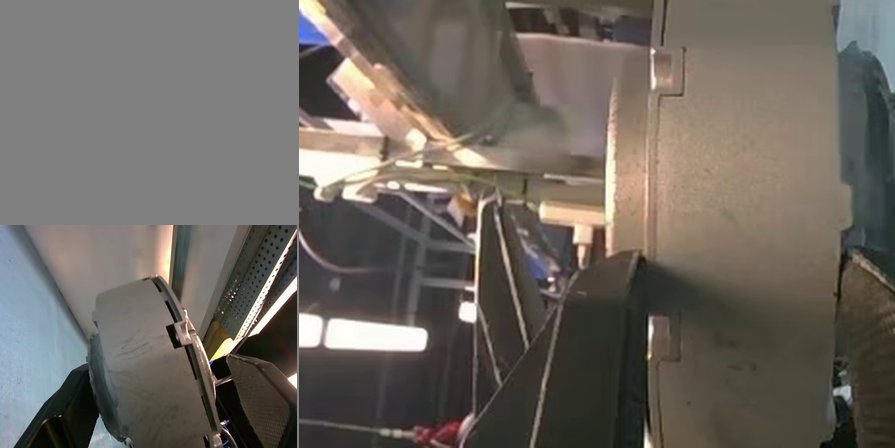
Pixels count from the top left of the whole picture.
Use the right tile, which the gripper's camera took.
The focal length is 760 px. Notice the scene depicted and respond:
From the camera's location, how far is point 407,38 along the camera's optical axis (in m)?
0.69

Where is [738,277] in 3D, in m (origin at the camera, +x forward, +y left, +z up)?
(0.098, -0.018, -0.007)

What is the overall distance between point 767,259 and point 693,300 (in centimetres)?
1.1

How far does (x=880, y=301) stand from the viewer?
8.1 cm

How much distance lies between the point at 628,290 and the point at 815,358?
2.9 cm

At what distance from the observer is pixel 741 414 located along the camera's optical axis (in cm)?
10.1

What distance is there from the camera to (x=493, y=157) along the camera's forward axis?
0.87 m

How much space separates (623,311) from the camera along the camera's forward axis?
0.08m

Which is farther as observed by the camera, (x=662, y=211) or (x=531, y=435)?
(x=662, y=211)

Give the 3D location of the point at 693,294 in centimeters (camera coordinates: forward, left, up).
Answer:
(9.9, -1.3, -0.9)

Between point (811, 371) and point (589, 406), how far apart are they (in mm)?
41

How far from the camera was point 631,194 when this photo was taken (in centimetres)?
10.6

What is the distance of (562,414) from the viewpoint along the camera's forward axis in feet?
0.23

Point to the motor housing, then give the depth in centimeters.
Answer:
(753, 207), 9.8 centimeters

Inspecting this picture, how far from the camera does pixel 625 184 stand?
0.351ft
